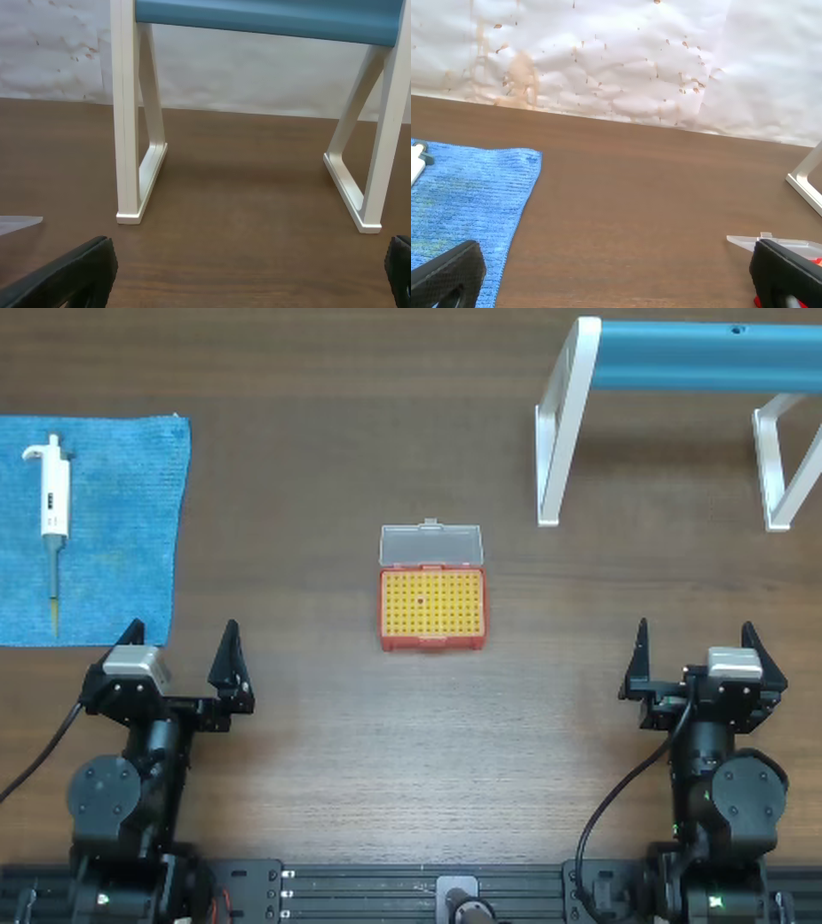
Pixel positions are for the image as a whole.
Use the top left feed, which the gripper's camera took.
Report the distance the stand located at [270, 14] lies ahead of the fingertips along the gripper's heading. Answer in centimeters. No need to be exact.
About 23 centimeters.
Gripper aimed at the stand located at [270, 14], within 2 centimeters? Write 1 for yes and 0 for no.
0
